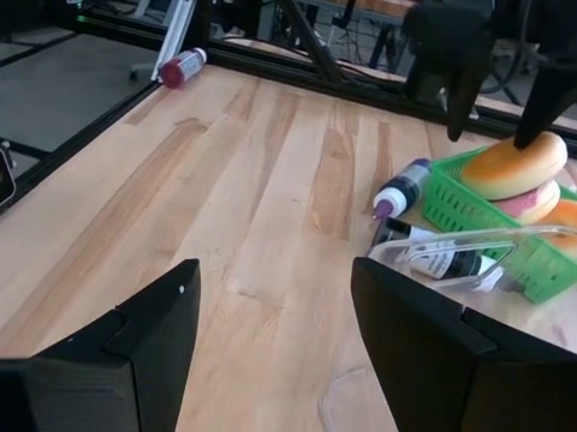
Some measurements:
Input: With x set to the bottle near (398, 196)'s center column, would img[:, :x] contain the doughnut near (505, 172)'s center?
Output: no
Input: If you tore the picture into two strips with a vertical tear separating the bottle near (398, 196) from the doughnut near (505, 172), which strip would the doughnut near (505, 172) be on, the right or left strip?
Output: right
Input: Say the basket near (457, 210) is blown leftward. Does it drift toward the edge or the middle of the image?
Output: the middle
